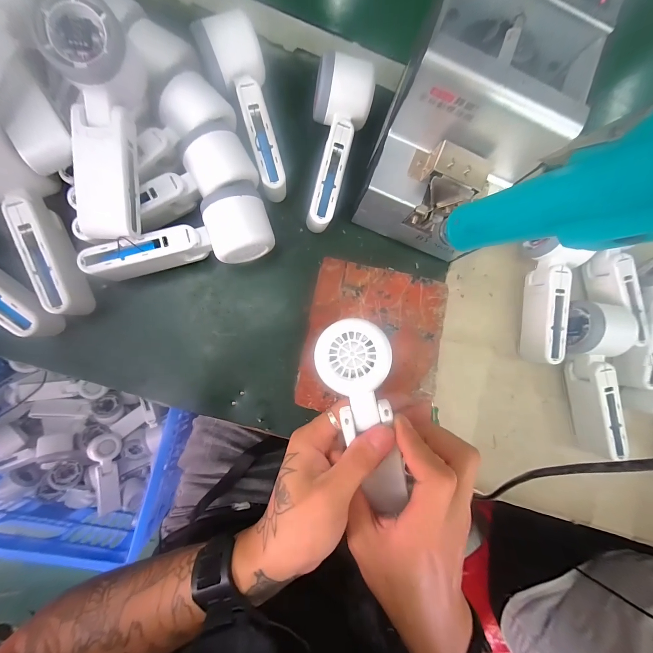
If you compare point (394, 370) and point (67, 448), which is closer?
point (394, 370)

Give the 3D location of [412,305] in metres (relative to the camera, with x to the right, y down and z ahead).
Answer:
(0.084, -0.020, 0.293)

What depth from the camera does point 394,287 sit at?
0.957 ft

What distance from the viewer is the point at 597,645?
1.380 ft

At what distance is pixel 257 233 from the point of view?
11.04 inches

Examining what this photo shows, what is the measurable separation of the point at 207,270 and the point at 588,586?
0.711 m

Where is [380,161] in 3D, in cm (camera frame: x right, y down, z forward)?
(4.7, -14.1, 25.5)

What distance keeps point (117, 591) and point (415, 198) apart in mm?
406

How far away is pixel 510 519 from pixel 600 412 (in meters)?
0.372

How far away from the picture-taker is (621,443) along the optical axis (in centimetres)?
30.6

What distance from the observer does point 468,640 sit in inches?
8.74

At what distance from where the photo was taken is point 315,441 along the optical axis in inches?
9.22

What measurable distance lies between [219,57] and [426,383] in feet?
1.178

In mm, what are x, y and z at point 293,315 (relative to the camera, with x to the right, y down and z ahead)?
(-36, -12, 326)

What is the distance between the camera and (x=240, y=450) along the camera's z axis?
16.97 inches

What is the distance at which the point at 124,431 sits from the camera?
2.249 feet

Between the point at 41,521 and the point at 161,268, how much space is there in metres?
0.698

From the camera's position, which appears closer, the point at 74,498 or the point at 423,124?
the point at 423,124

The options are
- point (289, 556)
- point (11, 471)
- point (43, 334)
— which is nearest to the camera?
point (289, 556)

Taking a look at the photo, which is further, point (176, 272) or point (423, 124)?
point (176, 272)

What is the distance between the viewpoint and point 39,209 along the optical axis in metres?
0.261

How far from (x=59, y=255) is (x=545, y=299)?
468 millimetres

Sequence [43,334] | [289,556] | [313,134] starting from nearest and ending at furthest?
[289,556]
[43,334]
[313,134]
